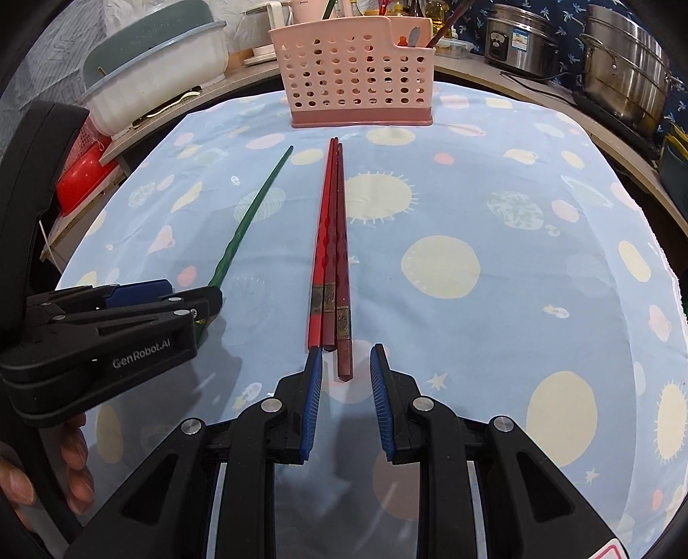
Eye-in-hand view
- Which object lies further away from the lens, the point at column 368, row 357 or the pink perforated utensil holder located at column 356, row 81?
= pink perforated utensil holder located at column 356, row 81
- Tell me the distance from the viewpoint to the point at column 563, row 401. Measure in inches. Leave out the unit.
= 3.9
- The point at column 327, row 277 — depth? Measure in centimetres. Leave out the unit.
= 16.2
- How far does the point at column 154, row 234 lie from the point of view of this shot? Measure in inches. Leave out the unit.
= 8.6
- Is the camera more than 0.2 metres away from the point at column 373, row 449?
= No
